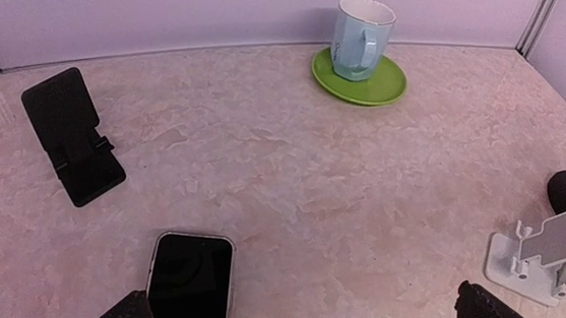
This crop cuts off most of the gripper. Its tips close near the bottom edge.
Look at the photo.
Query: How far do the fingertips need to slide left or right to match up with the blue mug?
Result: right by 7.1cm
Query: is the gripper right of the black phone stand at (x=59, y=106)
Result: yes
Query: i need the depth for the blue mug
Result: 46.8cm
Query: So how far away from us is the black phone stand at (x=59, y=106) in this picture?
Result: 29.9cm
